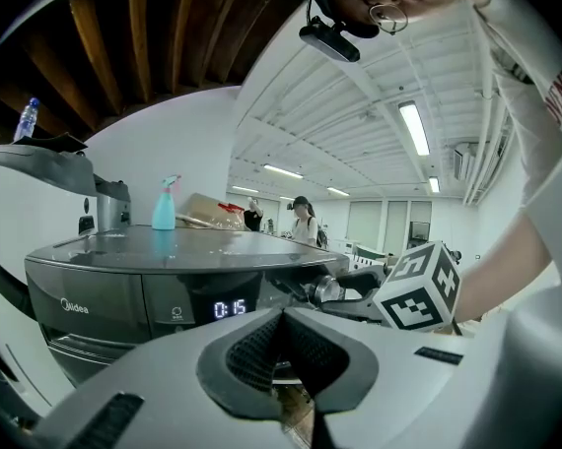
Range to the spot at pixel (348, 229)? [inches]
198.1 in
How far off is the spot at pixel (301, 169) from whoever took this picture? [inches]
171.1 in
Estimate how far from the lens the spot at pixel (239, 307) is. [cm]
17.3 cm
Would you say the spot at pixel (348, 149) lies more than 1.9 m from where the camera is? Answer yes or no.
yes
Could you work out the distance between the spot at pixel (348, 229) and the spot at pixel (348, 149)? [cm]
295.9 cm
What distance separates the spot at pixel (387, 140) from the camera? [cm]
221.1 cm
